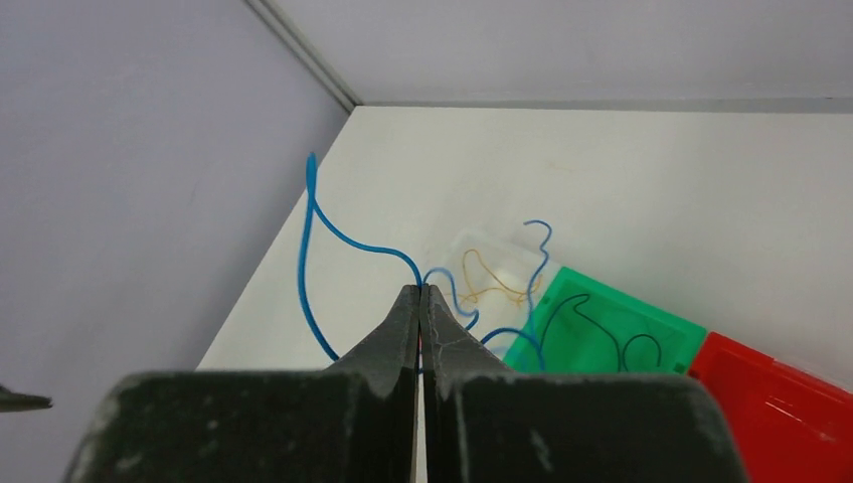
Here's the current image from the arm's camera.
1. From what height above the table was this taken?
It's 43.1 centimeters up.
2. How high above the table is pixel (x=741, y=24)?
It's 8.5 centimeters up.
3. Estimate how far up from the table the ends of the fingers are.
The tips are 31.5 centimeters up.
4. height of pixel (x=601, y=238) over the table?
Its height is 0.0 centimeters.
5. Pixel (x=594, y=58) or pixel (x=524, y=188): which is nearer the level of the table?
Pixel (x=524, y=188) is lower.
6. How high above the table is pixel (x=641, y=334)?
Its height is 2.0 centimeters.
